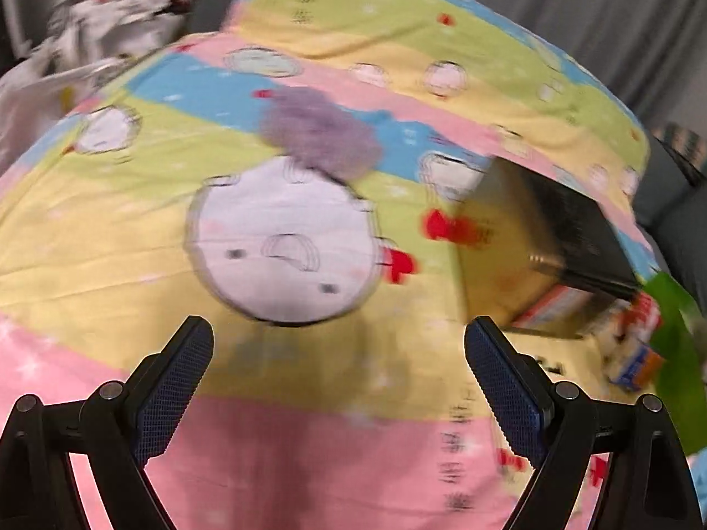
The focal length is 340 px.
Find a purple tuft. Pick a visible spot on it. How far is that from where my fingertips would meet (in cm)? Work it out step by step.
Where the fingertips would meet: at (339, 314), depth ≈ 13.1 cm
Purple tuft: at (318, 130), depth ≈ 28.6 cm
Ahead = object depth - fingertip depth = 28.6 - 13.1 = 15.5 cm
Right of the fingertips ≈ -1.8 cm
Down from the fingertips ≈ -11.6 cm
Straight-line distance = sqrt(ahead^2 + right^2 + down^2) = sqrt(15.5^2 + (-1.8)^2 + (-11.6)^2) = 19.4 cm
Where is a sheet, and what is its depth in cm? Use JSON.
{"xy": [65, 266], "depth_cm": 16.3}
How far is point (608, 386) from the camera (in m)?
0.24
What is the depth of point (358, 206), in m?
0.30
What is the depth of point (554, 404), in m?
0.06
